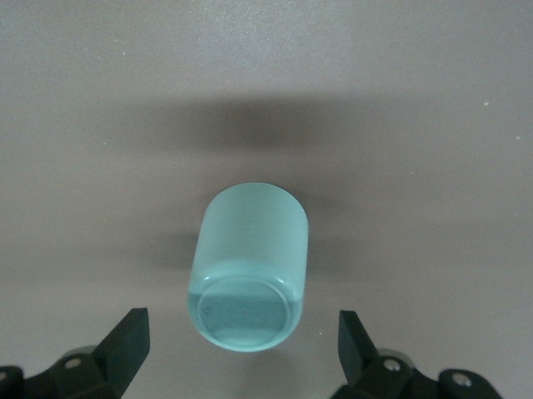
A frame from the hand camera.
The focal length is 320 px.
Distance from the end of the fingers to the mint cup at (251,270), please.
approximately 34 millimeters
